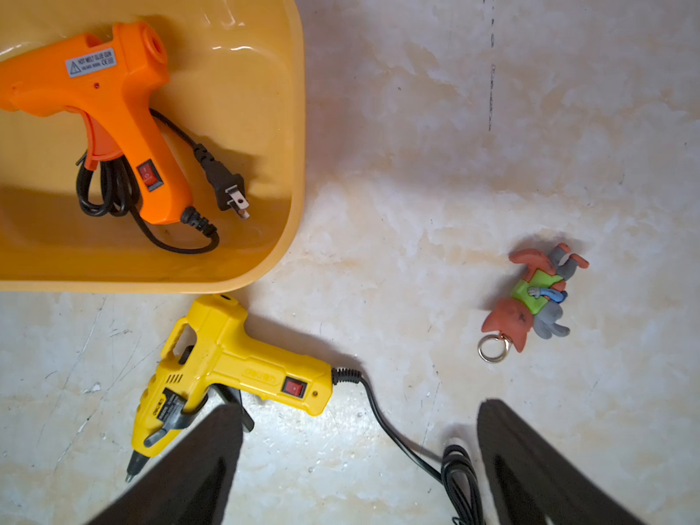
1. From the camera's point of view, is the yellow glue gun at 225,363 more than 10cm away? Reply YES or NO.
YES
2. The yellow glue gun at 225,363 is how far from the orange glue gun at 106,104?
16cm
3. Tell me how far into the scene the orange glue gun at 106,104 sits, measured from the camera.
17cm
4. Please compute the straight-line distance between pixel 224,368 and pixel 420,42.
25cm
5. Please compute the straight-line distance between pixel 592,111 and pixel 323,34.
20cm
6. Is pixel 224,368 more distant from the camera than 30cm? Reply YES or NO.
NO
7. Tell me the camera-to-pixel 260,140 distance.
21cm
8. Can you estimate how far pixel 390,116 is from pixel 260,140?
10cm
